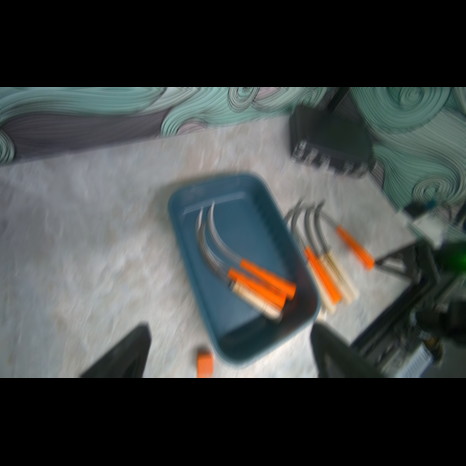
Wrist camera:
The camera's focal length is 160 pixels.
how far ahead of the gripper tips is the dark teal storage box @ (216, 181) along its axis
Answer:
335 millimetres
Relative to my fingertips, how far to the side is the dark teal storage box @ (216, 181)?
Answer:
left 33 millimetres
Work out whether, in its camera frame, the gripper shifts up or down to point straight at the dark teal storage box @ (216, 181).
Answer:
up
